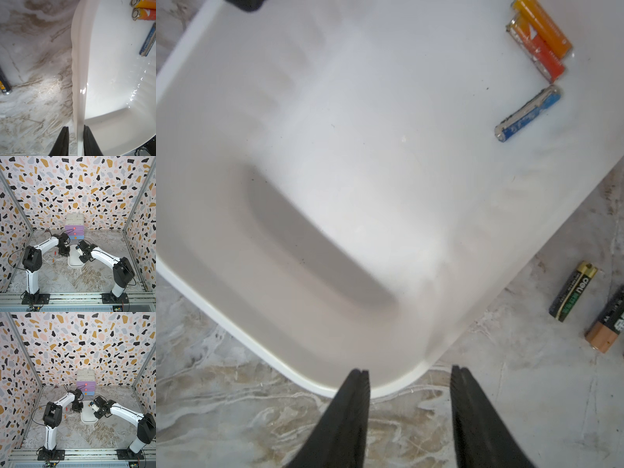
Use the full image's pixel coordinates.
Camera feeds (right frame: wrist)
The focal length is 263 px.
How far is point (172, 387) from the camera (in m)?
0.20
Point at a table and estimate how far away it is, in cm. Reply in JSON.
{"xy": [568, 425], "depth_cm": 20.8}
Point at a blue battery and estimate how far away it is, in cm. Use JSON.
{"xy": [527, 113], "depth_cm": 17.0}
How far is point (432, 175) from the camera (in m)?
0.17
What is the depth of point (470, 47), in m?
0.16
